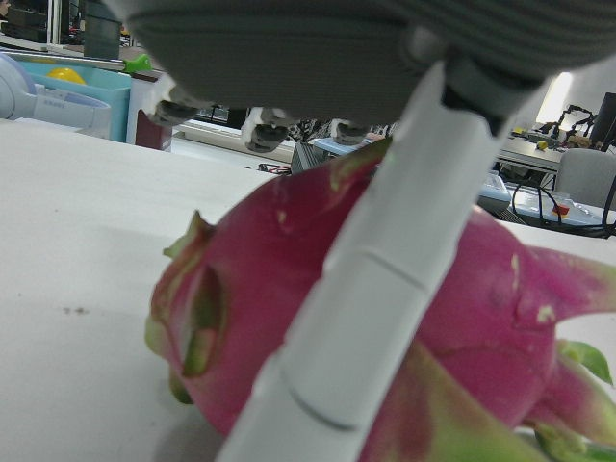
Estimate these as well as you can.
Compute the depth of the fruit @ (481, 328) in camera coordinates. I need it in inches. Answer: 4.3 in from the camera.
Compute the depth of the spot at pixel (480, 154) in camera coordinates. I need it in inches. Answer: 2.7 in from the camera.
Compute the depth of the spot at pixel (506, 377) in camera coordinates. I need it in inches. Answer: 4.3 in from the camera.
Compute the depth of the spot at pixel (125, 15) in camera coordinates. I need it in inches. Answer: 3.2 in from the camera.
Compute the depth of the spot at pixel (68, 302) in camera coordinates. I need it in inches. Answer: 8.3 in from the camera.
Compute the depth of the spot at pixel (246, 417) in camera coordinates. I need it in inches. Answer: 2.6 in from the camera.
